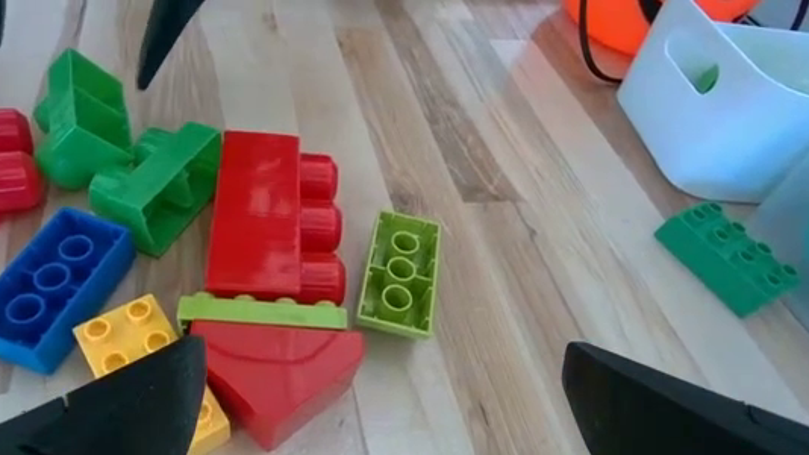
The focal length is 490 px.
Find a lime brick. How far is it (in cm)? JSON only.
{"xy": [396, 304], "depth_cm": 21.8}
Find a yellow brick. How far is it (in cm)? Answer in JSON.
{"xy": [126, 332], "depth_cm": 18.5}
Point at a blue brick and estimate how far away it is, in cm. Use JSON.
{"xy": [49, 293], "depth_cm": 19.0}
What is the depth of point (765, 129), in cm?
27.3
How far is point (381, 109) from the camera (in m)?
0.328
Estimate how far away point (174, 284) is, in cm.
22.5
